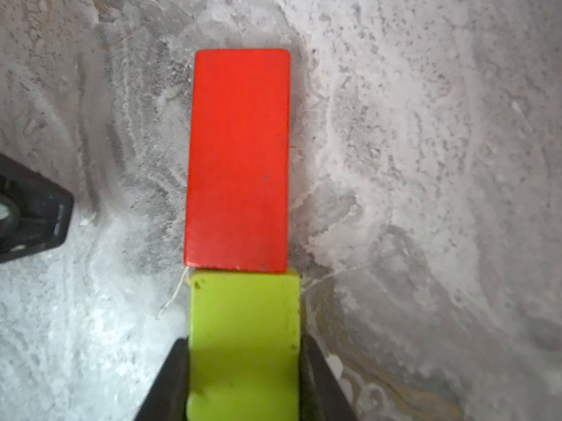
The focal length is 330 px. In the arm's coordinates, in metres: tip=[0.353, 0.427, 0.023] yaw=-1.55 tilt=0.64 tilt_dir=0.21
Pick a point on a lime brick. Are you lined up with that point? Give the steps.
Lime brick: at (242, 313)
Spot straight below the gripper: (248, 358)
Gap right in the picture: about 0.000 m
Gap up in the picture: about 0.014 m
Picture right, in the arm's axes = (cos(yaw), sin(yaw)) = (cos(-1.55), sin(-1.55)) = (0.021, -1.000)
Picture up, in the arm's axes = (-sin(yaw), cos(yaw)) = (1.000, 0.021)
Move = gap right * picture right + gap up * picture up = 0.000 * (0.021, -1.000) + 0.014 * (1.000, 0.021) = (0.014, 0.000) m
Goal = tip + move = (0.353, 0.427) + (0.014, 0.000) = (0.367, 0.427) m
Distance to move = sqrt(0.014^2 + 0.000^2) = 0.014 m
Lined up (within 0.02 m)? 0.014 < 0.02, so yes
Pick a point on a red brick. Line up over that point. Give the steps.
Red brick: at (238, 157)
Spot straight below the gripper: (248, 358)
Gap right in the picture: about -0.002 m
Gap up in the picture: about 0.053 m
Picture right, in the arm's axes = (cos(yaw), sin(yaw)) = (cos(-1.55), sin(-1.55)) = (0.021, -1.000)
Picture up, in the arm's axes = (-sin(yaw), cos(yaw)) = (1.000, 0.021)
Move = gap right * picture right + gap up * picture up = -0.002 * (0.021, -1.000) + 0.053 * (1.000, 0.021) = (0.053, 0.003) m
Goal = tip + move = (0.353, 0.427) + (0.053, 0.003) = (0.406, 0.430) m
Distance to move = sqrt(0.053^2 + 0.003^2) = 0.053 m
Lined up already (within 0.02 m)? 0.053 >= 0.02, so no
